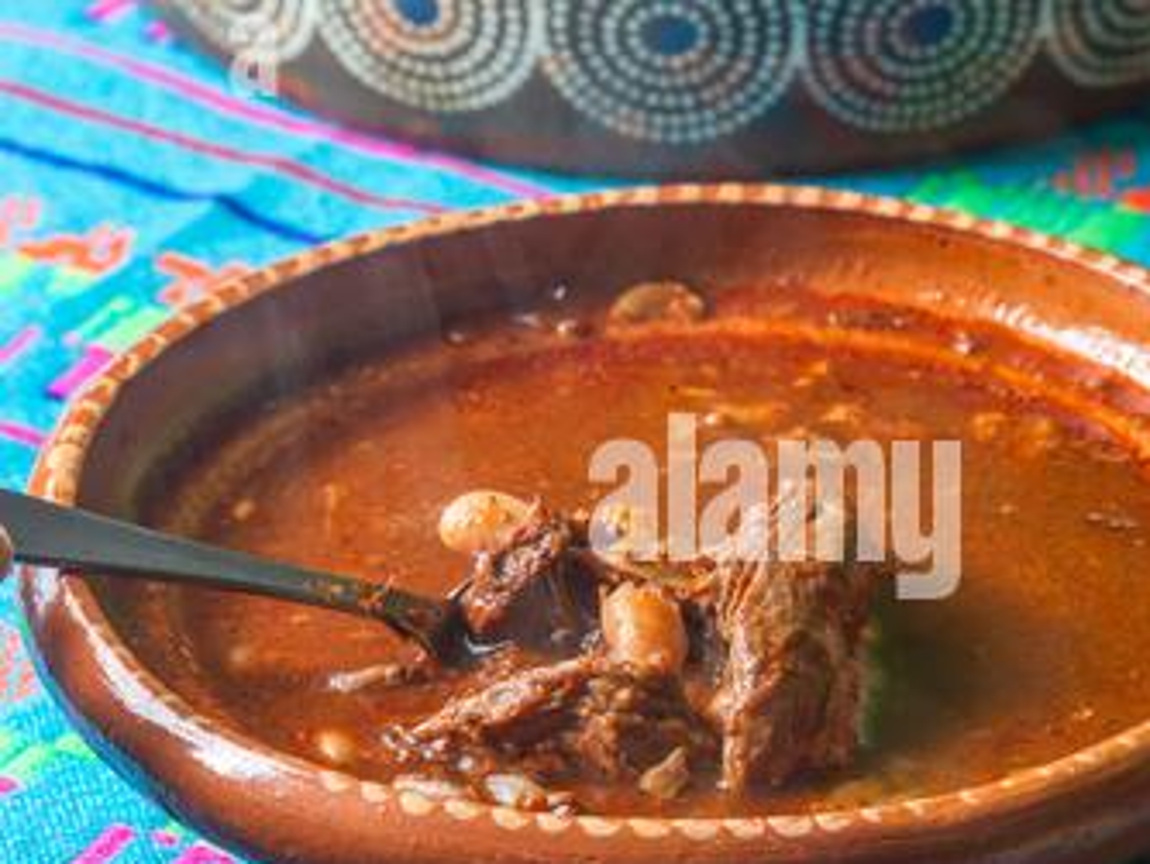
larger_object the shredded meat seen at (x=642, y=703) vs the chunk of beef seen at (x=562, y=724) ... The shredded meat
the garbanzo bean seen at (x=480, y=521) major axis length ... 15 millimetres
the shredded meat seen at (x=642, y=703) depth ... 538 millimetres
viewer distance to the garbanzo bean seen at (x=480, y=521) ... 590 millimetres
